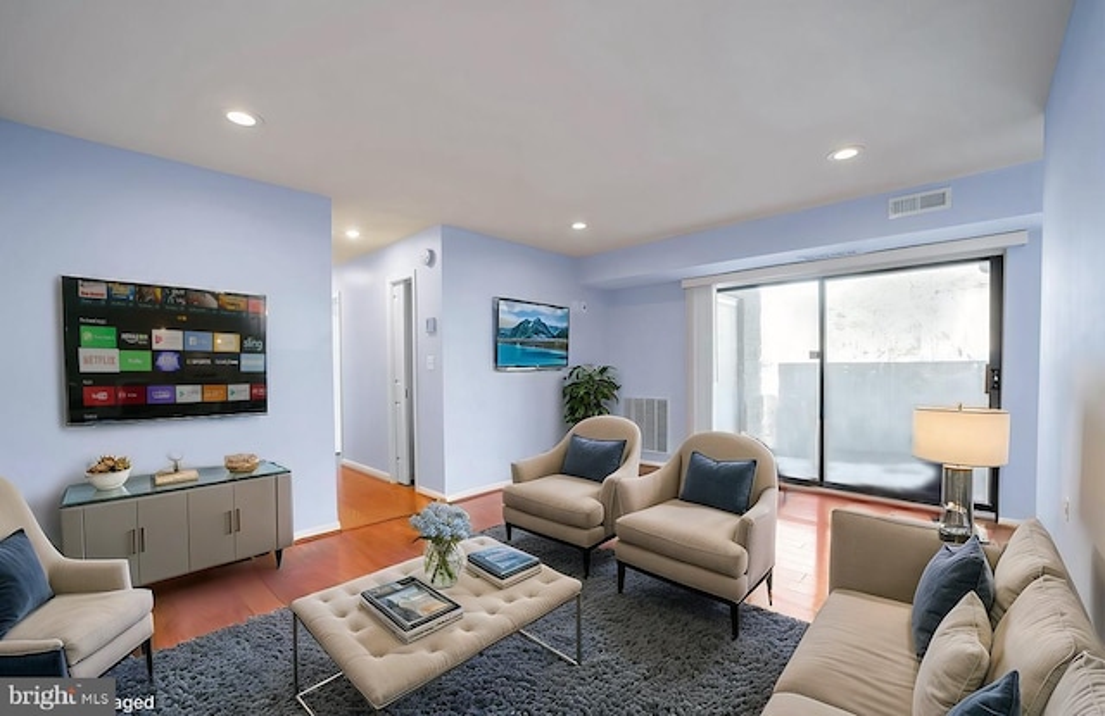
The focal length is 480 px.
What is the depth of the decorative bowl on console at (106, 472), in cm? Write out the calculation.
Edges: (86, 472), (130, 472)
Actual size ≈ 24.5 cm
Size in pixels = 130 − 86 = 44 px
Distance = focal length × actual size / size in pixels = 480 × 24.5 / 44 = 267.3 cm
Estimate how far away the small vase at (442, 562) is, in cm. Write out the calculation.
Edges: (445, 543), (444, 589)
Actual size ≈ 19.6 cm
Size in pixels = √((445 − 444)² + (589 − 543)²) = 46 px
Distance = focal length × actual size / size in pixels = 480 × 19.6 / 46 = 204.5 cm
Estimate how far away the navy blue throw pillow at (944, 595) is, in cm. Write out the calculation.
Edges: (977, 537), (918, 658)
Actual size ≈ 42.0 cm
Size in pixels = √((977 − 918)² + (658 − 537)²) = 135 px
Distance = focal length × actual size / size in pixels = 480 × 42.0 / 135 = 149.3 cm
